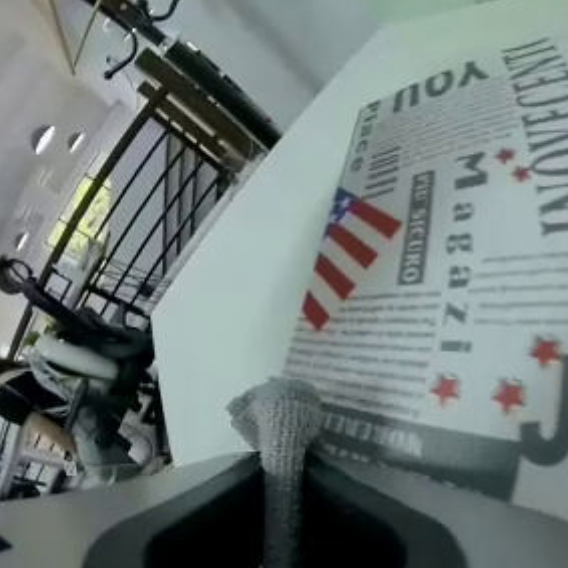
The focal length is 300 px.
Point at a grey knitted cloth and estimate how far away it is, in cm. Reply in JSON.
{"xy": [277, 416], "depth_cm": 10.0}
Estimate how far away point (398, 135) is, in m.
0.153
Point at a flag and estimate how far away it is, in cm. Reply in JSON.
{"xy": [358, 231], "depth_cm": 14.5}
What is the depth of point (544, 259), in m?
0.078
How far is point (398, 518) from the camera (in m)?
0.061
